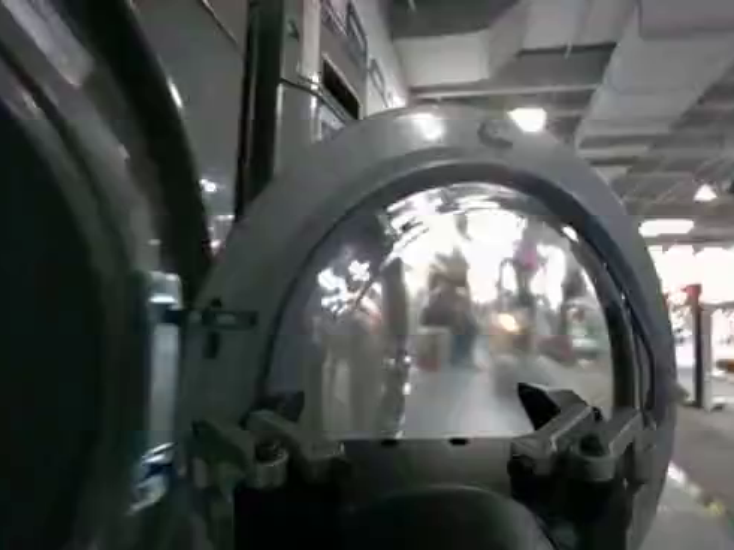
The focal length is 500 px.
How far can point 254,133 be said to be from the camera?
538 millimetres

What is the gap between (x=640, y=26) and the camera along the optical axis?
4245 mm

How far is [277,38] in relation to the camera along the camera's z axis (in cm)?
55.7

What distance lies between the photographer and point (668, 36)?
4.312 metres
